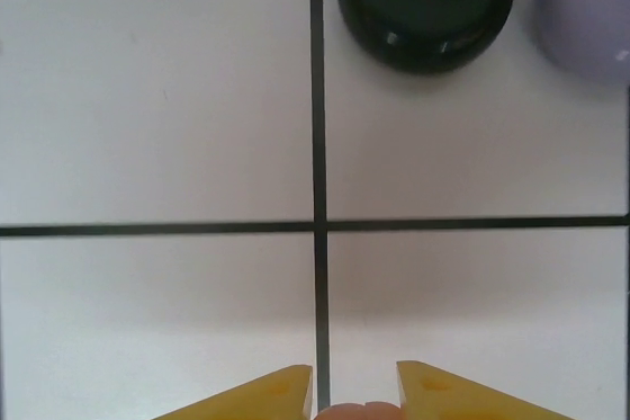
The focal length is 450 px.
Which one are the fingertips closer to: the black case at (425, 5) or the lavender case at (621, 10)?
1: the lavender case
2: the black case
2
